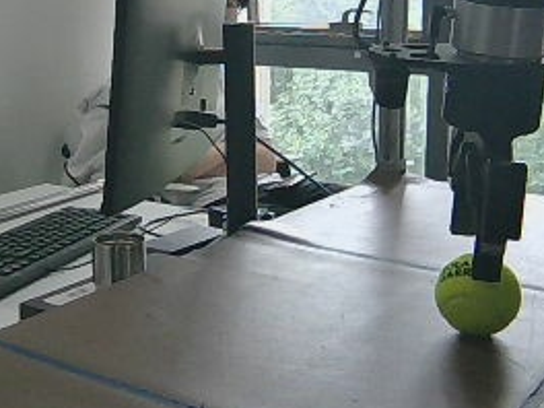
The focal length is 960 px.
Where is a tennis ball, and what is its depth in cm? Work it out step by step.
Position in the image: (477, 306)
Endpoints: (435, 285), (518, 309)
Size in pixels = √((518 - 435)² + (309 - 285)²) = 86 px
Real size ≈ 6.6 cm
Depth = focal length · real size / size in pixels = 960 · 6.6 / 86 = 73.7 cm
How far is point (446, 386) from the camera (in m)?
0.693
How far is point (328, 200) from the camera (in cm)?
126.9
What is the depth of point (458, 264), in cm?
78.6
